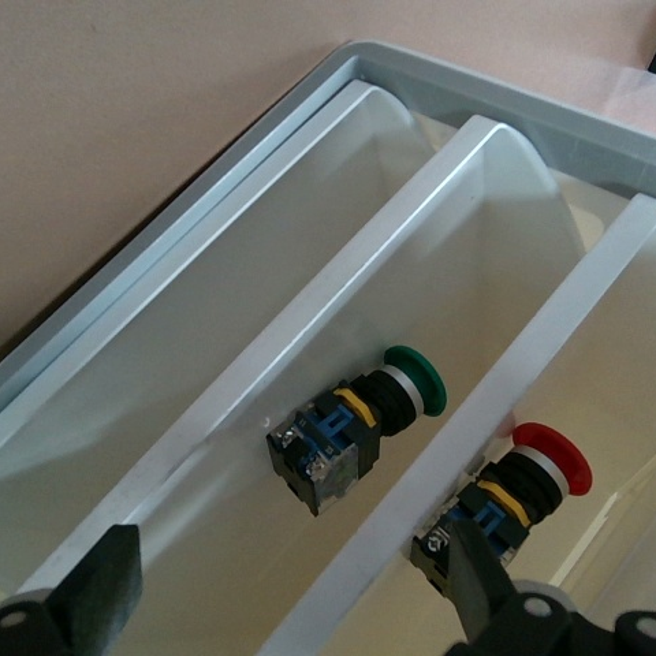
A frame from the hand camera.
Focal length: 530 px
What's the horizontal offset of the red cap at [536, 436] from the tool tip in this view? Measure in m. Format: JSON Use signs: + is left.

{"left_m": -0.096}

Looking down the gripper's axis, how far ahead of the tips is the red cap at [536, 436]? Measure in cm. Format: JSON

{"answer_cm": 5.6}

